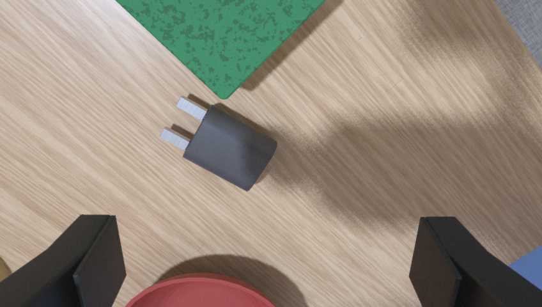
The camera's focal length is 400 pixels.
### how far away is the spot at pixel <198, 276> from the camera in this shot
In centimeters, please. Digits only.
25.3

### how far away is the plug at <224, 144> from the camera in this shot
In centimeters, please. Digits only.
22.7

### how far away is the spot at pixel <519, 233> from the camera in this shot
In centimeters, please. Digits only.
27.1

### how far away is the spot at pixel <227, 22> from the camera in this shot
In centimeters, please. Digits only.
18.8

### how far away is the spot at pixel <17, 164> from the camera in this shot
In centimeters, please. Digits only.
25.7

